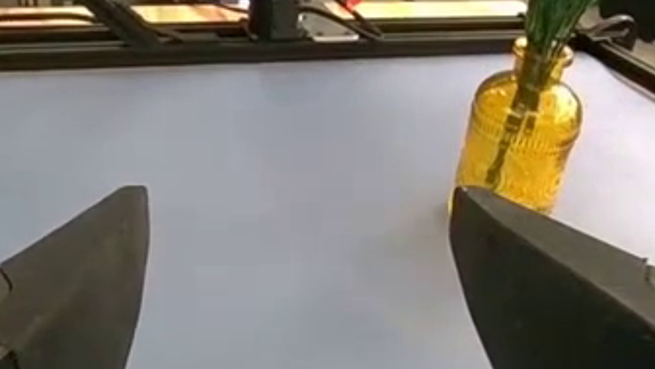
the yellow vase at (521, 127) distance along gripper axis: 10.4 in
the yellow vase at (521, 127) lateral offset: 5.8 in right
